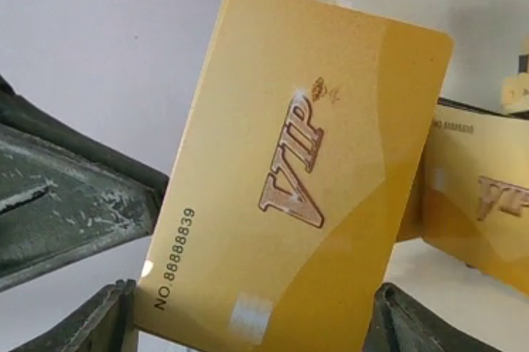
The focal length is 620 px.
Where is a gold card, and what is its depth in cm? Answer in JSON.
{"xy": [316, 96], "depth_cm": 13.6}
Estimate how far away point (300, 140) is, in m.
0.136
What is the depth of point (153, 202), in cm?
17.0
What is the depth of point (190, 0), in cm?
47.9
